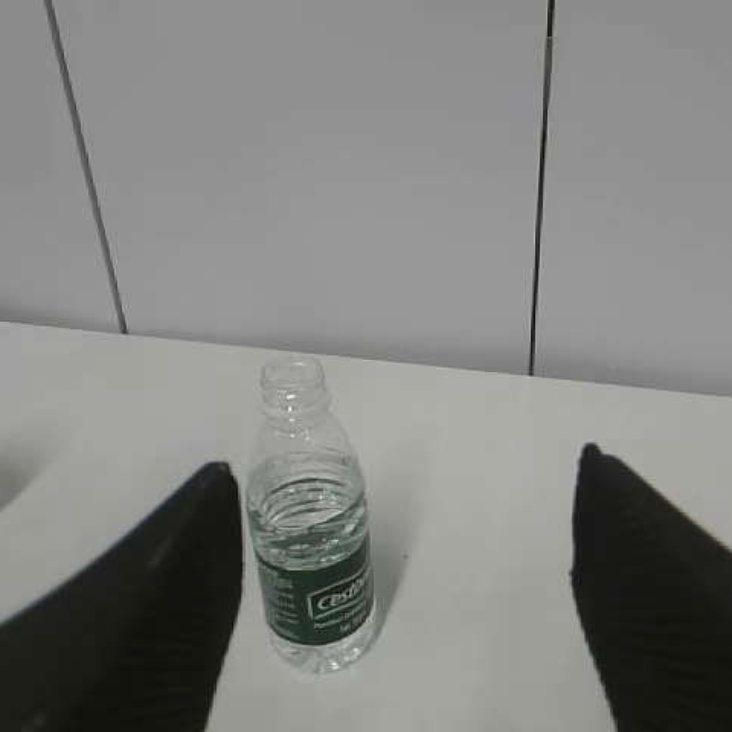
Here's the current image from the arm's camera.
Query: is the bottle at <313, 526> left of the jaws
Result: yes
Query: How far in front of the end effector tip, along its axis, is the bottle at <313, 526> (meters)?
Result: Estimated 0.189 meters.
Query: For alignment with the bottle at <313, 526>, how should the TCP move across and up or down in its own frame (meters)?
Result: Shift 0.042 meters to the left and 0.155 meters down.
